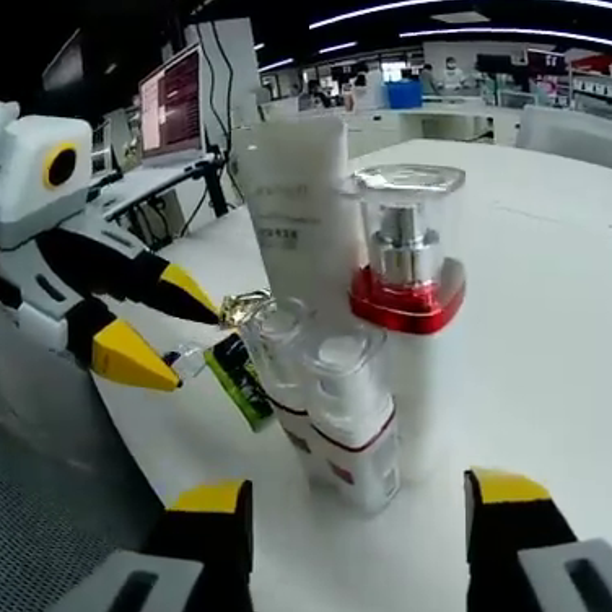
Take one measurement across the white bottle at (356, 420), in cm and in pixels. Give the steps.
Physical size ≈ 3.2 cm
Opposite edges: (311, 426), (395, 415)
Size in pixels = sqrt((395 - 311)^2 + (426 - 415)^2) = 85 px
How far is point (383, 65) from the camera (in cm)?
438.9
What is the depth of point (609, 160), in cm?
76.4
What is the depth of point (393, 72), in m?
4.421
